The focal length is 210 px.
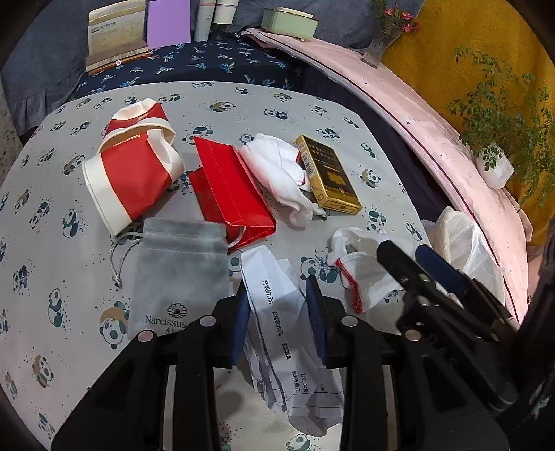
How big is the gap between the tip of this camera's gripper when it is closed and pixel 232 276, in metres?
0.044

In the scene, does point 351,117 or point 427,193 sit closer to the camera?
point 351,117

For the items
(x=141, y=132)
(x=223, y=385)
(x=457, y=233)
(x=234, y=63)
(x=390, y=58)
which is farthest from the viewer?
(x=390, y=58)

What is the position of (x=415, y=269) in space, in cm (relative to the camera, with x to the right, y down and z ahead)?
(8.4, 2.7, 11.0)

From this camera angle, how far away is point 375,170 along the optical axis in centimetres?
27.9

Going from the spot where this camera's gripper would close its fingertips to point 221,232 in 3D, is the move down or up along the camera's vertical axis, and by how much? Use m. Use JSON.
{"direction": "up", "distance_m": 0.030}

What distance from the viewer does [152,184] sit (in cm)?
14.8

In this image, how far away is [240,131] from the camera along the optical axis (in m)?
0.243

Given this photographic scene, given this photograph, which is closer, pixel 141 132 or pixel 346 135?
pixel 141 132

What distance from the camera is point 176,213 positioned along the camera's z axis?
0.169 metres

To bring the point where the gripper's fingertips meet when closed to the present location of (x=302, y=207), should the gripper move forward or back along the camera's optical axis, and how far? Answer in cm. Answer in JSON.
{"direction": "forward", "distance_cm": 4.1}

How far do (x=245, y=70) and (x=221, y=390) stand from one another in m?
0.668

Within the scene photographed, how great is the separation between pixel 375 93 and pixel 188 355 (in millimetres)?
556

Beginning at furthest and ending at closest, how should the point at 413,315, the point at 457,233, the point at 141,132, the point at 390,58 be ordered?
1. the point at 390,58
2. the point at 457,233
3. the point at 141,132
4. the point at 413,315

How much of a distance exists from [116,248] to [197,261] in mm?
75

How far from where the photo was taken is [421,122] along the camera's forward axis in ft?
1.451

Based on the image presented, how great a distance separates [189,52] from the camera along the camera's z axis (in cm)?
45.2

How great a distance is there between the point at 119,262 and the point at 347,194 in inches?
8.59

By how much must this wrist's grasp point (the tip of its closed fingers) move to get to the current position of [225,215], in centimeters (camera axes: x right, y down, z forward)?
(-3.2, -4.0, -0.4)

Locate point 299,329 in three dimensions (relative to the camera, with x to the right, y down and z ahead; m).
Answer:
(0.011, 0.052, 0.097)

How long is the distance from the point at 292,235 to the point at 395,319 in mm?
132

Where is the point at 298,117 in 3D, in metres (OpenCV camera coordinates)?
(0.031, -0.164, 0.295)

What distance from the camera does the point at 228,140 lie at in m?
0.230

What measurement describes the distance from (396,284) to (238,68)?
60.9cm

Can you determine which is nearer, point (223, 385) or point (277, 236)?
point (223, 385)

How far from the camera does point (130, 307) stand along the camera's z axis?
12.0 cm

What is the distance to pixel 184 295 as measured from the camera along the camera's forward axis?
0.454 ft
